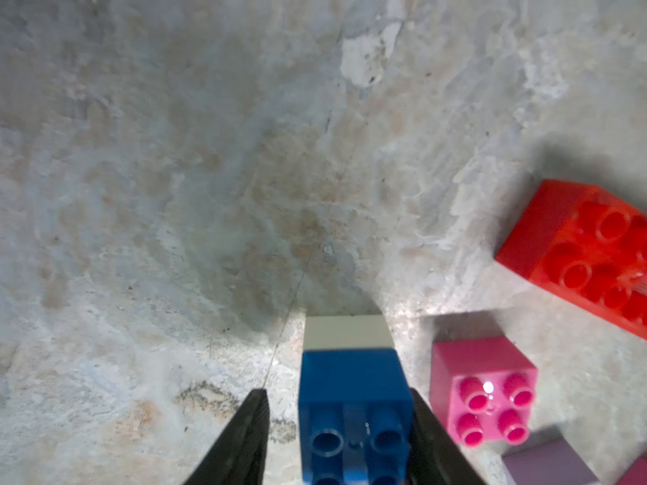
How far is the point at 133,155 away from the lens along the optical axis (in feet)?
0.32

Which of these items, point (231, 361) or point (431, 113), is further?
point (231, 361)

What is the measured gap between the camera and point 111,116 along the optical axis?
9.3cm

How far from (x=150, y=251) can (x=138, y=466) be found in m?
0.11

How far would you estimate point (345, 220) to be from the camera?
0.329ft

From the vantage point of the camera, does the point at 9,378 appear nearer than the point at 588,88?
No

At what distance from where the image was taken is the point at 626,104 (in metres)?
0.09

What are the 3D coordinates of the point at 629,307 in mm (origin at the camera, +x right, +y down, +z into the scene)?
(107, 21, 91)

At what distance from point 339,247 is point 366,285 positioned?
19 millimetres

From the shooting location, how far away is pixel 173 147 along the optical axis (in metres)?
0.10

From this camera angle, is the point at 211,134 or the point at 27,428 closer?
the point at 211,134

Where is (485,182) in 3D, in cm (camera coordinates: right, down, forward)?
(5.7, -2.0, 9.5)

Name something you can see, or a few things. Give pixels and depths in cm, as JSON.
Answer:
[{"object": "dark blue square brick", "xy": [351, 390], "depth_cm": 8.0}, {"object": "white brick", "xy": [344, 332], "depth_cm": 10.3}]

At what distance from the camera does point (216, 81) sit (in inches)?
3.52

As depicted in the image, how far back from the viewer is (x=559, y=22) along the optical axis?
81 millimetres

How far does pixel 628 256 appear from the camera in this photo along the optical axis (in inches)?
3.38

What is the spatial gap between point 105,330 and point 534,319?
0.18 meters

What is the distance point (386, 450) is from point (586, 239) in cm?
8.7
